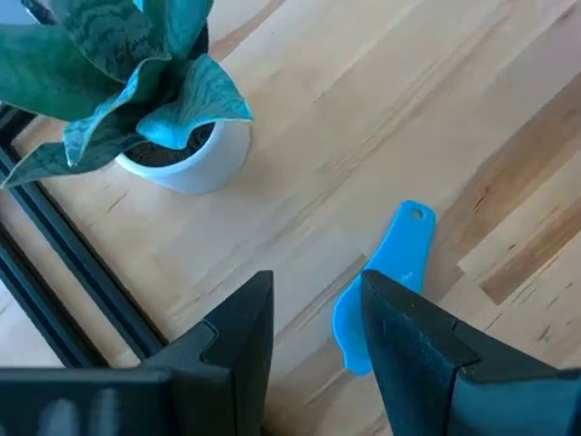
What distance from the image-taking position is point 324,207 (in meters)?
0.331

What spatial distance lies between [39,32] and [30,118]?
0.202 m

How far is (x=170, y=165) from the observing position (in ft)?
0.924

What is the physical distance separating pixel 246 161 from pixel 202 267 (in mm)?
99

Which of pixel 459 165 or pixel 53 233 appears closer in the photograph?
pixel 459 165

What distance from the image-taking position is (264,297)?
3.38 inches

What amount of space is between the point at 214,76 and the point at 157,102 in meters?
0.072

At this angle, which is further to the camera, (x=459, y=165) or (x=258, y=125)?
(x=258, y=125)

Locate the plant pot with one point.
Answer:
(187, 154)

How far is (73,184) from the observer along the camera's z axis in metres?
0.363

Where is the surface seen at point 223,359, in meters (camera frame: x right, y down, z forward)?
(-0.010, 0.022, 0.060)

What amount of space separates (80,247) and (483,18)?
0.400 meters

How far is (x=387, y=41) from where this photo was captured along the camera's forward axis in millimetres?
339

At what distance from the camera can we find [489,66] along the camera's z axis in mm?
326

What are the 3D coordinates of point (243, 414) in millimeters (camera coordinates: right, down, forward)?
(-8, 34, 67)

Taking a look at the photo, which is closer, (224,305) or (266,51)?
(224,305)

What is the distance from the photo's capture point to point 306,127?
0.340m

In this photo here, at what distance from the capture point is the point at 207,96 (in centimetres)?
15.8
